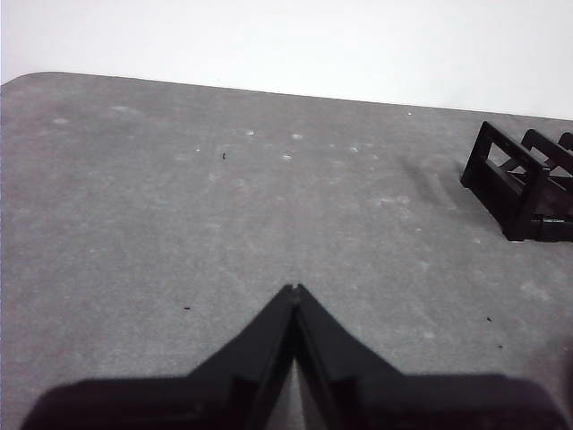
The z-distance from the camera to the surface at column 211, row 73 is 27.2 inches.
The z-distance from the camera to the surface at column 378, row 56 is 27.1 inches.
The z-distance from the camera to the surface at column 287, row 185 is 17.2 inches.
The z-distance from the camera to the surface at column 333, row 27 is 26.0 inches.
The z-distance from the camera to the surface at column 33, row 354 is 9.3 inches.
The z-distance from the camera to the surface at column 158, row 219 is 14.1 inches.
